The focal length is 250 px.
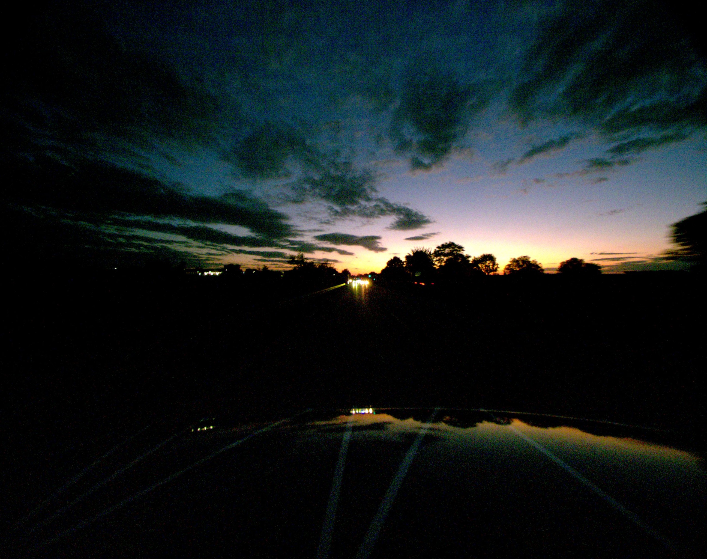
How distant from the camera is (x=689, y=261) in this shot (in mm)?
20065

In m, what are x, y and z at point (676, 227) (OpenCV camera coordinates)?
(23.55, -4.00, 18.16)

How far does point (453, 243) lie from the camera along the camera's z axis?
56886 millimetres

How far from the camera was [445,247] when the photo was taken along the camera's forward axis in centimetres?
5962

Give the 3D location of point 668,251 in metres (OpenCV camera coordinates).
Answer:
(25.88, -2.55, 20.46)

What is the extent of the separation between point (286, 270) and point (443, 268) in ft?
142

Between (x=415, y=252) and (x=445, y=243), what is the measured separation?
15822mm

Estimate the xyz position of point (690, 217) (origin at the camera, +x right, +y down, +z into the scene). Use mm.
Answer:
(27729, -5383, 20531)

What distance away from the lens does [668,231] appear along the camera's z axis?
69.9 ft

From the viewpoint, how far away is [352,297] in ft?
77.0

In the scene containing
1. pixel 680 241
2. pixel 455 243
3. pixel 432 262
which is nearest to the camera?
pixel 680 241

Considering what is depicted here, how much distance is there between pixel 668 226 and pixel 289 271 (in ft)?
240

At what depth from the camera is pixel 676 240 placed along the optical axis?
19.1 m

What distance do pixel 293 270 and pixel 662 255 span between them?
238ft

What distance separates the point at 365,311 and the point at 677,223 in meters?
27.3

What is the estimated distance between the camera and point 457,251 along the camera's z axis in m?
55.7

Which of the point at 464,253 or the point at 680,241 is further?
the point at 464,253

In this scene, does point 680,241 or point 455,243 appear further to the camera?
point 455,243

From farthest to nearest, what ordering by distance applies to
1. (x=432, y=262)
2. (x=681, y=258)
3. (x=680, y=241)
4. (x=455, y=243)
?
(x=432, y=262)
(x=455, y=243)
(x=681, y=258)
(x=680, y=241)

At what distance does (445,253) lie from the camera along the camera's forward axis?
183 ft

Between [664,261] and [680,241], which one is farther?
[664,261]

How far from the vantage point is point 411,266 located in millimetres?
77089

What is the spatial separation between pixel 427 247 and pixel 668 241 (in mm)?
57963
